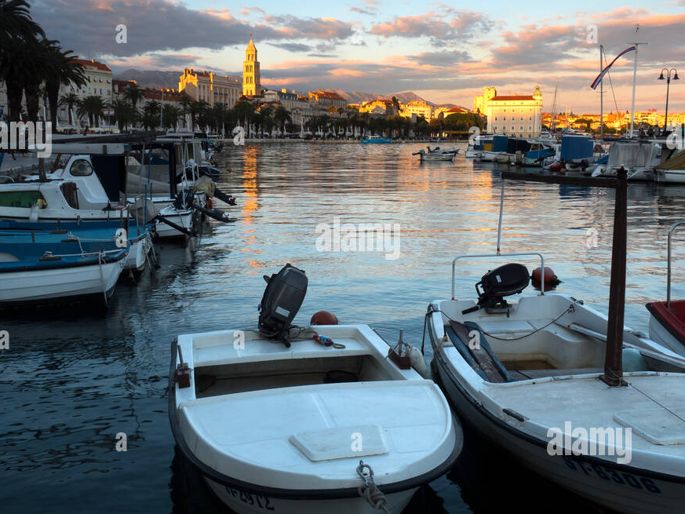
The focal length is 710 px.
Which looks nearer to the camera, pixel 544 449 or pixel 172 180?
pixel 544 449

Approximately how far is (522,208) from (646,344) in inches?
1239

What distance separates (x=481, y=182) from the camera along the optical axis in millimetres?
58413

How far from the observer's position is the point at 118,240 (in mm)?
17121

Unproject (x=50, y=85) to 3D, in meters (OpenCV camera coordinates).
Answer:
(-24.94, -14.67, 61.62)

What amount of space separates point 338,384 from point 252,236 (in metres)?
19.5

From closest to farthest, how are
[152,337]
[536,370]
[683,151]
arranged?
[536,370], [152,337], [683,151]

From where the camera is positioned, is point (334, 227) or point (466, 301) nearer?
point (466, 301)

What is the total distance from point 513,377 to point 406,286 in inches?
348

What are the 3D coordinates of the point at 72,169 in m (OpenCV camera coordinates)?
(-8.55, -2.78, 22.77)

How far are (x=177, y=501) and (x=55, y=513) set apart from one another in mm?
1176

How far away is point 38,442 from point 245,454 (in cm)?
403

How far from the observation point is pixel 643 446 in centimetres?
606

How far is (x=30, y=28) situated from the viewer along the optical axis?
53.0 metres

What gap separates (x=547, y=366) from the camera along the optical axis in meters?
10.0

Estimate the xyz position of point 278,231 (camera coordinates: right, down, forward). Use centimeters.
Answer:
(-242, -95, 2714)

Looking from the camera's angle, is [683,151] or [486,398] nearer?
[486,398]

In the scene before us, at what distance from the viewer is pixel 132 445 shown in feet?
28.2

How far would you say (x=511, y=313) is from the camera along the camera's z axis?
10.6 m

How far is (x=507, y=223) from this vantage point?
3243 centimetres

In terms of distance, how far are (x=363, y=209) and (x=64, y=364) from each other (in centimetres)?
2538

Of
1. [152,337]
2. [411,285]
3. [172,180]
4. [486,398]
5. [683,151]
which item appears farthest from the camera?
[683,151]

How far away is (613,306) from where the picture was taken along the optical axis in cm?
719
